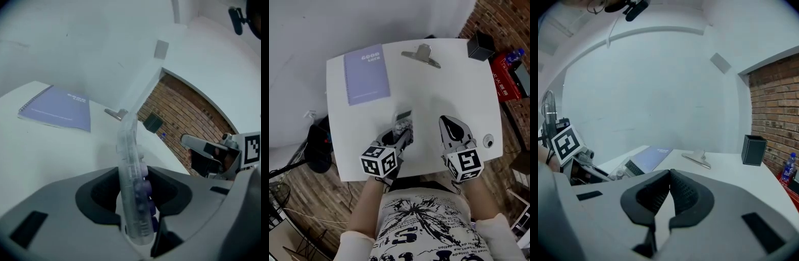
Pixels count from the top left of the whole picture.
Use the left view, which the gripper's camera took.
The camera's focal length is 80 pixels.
> For this photo, is pixel (180,131) or pixel (73,154) closer to the camera? Answer in a sentence.
That's pixel (73,154).
> Give the depth of the calculator at (127,137) relative to the camera. A rough figure will do. Answer in a sentence.
I'd say 90 millimeters.
> Would you say pixel (187,110) is behind pixel (181,75), depth-wise, from the camera's view? Reply YES or NO.
YES.
> How far does pixel (179,144) lie from the point of view of this shot? A rough figure will do. Tell me briefly.
1077 millimeters from the camera.
> From this vantage point, how far off is pixel (193,74)? A rough figure will do. Tell me briefly.
About 713 millimeters.
> How far back from the lens is pixel (156,113)? A rough figure will do. Tell me briefly.
Maybe 1174 millimeters.
